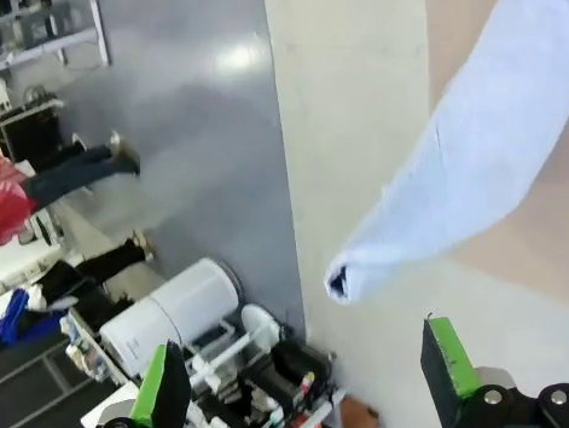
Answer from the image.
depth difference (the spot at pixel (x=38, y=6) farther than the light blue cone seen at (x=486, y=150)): 2.63 meters
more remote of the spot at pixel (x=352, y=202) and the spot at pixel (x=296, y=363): the spot at pixel (x=296, y=363)
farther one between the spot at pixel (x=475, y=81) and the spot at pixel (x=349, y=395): the spot at pixel (x=349, y=395)
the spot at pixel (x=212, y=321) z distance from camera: 2.68 meters
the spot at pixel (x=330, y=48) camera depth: 1.43 meters
